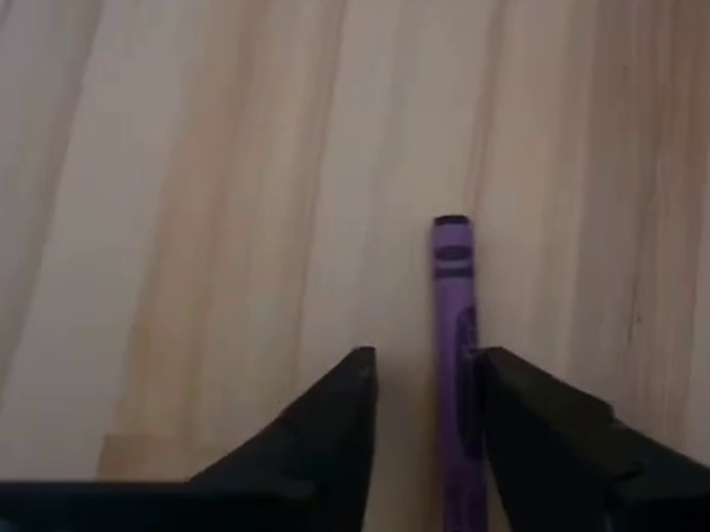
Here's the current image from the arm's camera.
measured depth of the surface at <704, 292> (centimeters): 10.1
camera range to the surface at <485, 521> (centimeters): 9.3
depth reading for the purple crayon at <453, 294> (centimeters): 10.0
